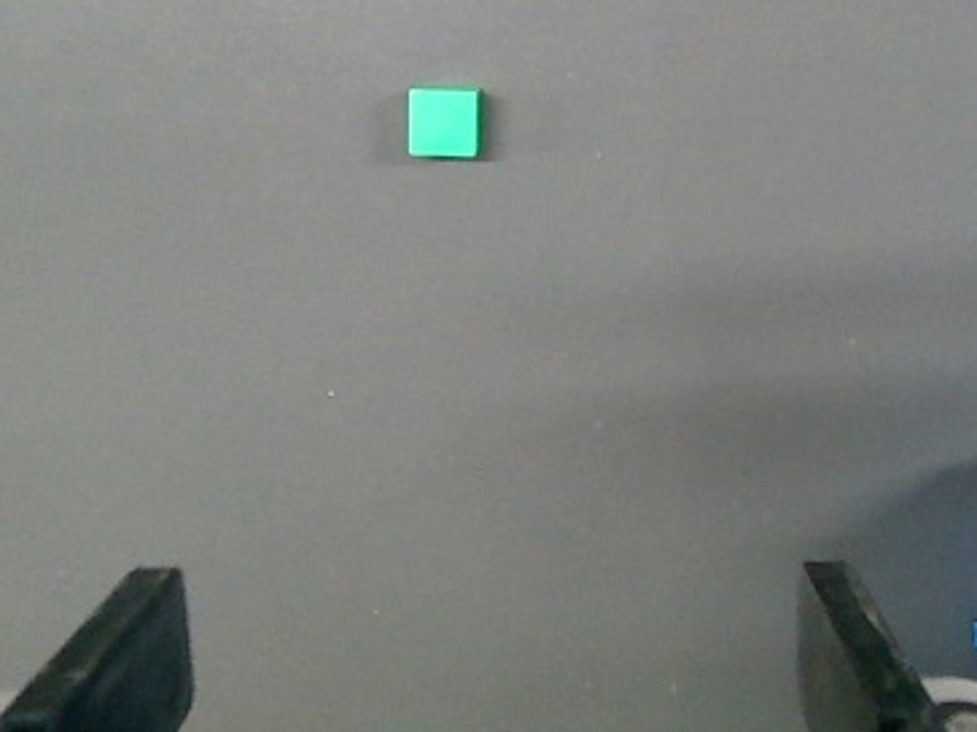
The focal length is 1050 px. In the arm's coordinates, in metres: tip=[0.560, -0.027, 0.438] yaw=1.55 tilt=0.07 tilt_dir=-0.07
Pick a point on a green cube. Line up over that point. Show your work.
Green cube: at (442, 127)
Spot straight below the gripper: (547, 224)
Gap right in the picture ≈ -0.054 m
Gap up in the picture ≈ 0.059 m
Picture right, in the arm's axes = (cos(yaw), sin(yaw)) = (cos(1.55), sin(1.55)) = (0.021, 1.000)
Picture up, in the arm's axes = (-sin(yaw), cos(yaw)) = (-1.000, 0.021)
Move = gap right × picture right + gap up × picture up = -0.054 × (0.021, 1.000) + 0.059 × (-1.000, 0.021) = (-0.060, -0.053) m
Target = tip + move = (0.560, -0.027) + (-0.060, -0.053) = (0.500, -0.080) m
Distance to move = √((-0.060)² + (-0.053)²) = 0.080 m
Lined up to begin with (within 0.02 m)? 0.080 ≥ 0.02, so no
